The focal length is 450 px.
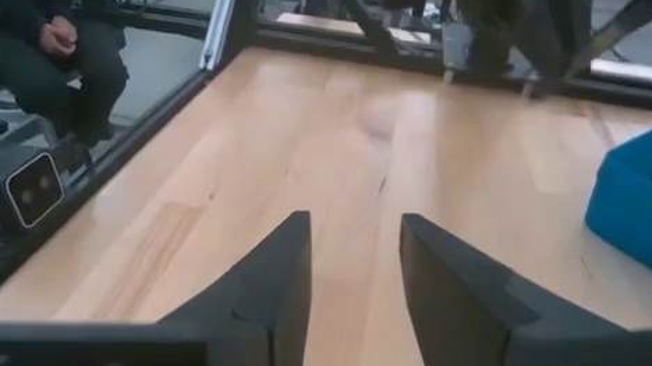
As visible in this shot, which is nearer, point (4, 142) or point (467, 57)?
point (467, 57)

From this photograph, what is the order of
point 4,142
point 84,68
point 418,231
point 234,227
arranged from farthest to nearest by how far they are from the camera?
point 4,142 → point 84,68 → point 234,227 → point 418,231

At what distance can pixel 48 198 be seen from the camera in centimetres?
32.4

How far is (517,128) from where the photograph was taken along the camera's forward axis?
0.54 m

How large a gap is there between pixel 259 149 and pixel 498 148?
0.26 meters

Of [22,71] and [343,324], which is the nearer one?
[343,324]

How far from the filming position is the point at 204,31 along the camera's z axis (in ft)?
2.19

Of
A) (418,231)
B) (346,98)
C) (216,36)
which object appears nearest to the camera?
(418,231)

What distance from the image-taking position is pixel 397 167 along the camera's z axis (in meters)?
0.44

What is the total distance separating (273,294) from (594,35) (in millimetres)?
268

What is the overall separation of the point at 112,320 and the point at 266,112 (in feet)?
0.97

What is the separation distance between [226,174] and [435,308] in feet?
1.13

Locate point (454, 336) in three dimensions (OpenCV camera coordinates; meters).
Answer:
(0.021, 0.026, 0.077)

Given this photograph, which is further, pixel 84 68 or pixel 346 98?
pixel 84 68

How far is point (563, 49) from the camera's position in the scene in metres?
0.25

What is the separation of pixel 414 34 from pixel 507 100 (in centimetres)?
19.1

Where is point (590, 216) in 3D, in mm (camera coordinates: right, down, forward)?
(222, 28, 388)

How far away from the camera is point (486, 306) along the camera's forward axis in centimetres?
6.6

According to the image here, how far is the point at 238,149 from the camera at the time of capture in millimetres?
445

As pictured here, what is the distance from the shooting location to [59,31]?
1.28 meters

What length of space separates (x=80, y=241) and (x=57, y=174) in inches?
2.16

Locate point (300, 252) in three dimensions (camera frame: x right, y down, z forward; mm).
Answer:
(-5, 13, 82)

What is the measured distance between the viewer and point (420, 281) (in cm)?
9.1
